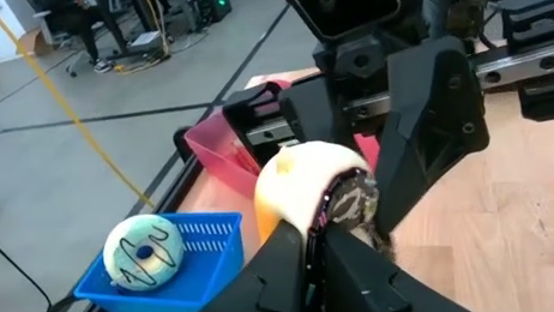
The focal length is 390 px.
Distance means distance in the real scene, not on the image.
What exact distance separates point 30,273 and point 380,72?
2163 mm

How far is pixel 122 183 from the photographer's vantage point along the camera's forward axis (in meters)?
2.299

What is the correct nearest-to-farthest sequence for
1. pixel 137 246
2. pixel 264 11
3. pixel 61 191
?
1. pixel 137 246
2. pixel 61 191
3. pixel 264 11

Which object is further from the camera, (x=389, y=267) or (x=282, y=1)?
(x=282, y=1)

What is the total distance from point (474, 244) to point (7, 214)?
278.2cm

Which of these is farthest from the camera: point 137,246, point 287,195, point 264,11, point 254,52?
point 264,11

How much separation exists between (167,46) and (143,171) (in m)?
2.330

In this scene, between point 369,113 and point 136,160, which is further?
point 136,160

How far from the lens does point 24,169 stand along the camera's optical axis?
285.4 centimetres

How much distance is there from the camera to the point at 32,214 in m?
2.304

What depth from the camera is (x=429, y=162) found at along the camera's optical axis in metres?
0.169

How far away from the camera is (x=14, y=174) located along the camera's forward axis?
111.09 inches

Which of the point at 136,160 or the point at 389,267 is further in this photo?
the point at 136,160

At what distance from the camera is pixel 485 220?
0.382m

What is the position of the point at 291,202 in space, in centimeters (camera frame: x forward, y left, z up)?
(10.7, -0.4, -1.3)

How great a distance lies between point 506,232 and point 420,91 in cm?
27.5

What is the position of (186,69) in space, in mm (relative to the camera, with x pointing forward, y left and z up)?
(3650, 851, 813)

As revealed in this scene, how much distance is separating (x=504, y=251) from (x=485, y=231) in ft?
0.091

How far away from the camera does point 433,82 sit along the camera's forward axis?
0.162 meters

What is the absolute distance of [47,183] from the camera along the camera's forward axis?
8.454ft

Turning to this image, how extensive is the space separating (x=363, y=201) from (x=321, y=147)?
0.021 metres

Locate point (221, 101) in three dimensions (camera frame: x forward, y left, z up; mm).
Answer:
(2852, 409, 397)

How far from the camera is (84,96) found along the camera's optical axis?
12.618 ft
